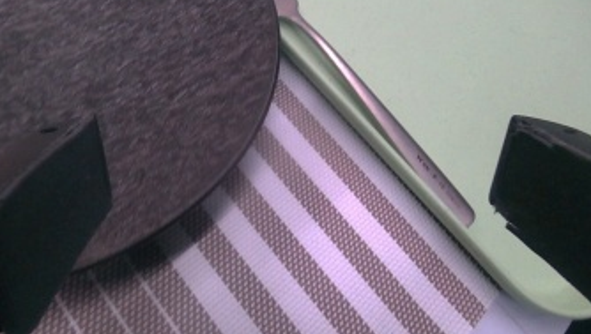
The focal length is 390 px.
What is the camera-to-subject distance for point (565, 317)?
164mm

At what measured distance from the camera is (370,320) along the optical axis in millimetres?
153

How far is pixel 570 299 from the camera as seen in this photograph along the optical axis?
169mm

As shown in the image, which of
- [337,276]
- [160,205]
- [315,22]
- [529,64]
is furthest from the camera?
[529,64]

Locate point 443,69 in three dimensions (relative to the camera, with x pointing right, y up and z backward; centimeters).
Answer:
(8.0, 5.3, -21.2)

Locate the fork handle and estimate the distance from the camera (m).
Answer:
[397,142], 0.181 m

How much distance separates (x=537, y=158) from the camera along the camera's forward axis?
0.081 meters

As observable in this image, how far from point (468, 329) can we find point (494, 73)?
140 mm

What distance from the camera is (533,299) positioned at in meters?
0.162

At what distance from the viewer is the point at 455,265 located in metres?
0.171

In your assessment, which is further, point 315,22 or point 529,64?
point 529,64

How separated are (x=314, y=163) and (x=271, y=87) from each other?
40mm

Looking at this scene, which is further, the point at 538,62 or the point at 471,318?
the point at 538,62

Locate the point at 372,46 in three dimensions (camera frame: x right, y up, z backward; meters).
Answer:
(0.041, 0.064, -0.207)

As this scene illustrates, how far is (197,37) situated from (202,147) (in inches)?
2.18

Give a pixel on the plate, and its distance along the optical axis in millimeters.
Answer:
(78, 59), 156 millimeters

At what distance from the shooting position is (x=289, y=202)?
16.5cm

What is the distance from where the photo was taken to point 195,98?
0.154m
